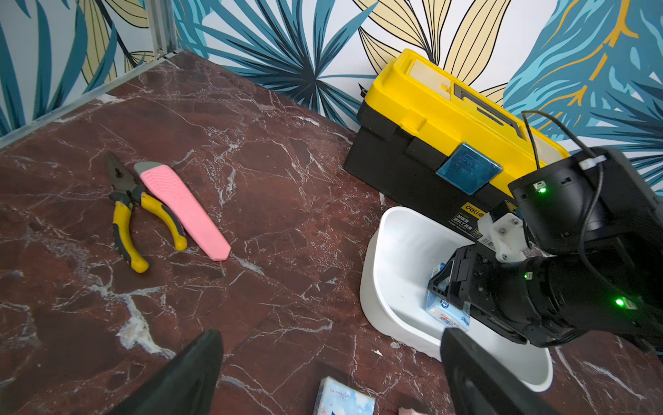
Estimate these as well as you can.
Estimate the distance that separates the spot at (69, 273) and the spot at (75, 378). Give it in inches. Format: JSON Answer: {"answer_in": 3.4}
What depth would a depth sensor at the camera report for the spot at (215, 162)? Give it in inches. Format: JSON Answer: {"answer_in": 13.7}
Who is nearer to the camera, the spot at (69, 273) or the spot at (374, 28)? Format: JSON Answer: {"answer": "spot at (69, 273)"}
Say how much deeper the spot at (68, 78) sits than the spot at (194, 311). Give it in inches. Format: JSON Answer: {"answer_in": 4.8}
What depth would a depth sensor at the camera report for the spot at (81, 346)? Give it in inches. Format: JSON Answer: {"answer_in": 7.6}
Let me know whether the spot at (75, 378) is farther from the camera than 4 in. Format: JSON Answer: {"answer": true}
